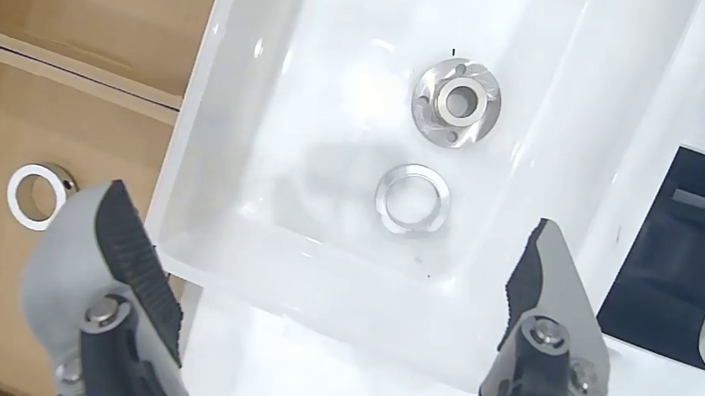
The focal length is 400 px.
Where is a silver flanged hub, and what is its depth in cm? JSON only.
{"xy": [456, 96], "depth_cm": 24.6}
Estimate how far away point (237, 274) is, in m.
0.218
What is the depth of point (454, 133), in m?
0.255
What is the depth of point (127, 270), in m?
0.094
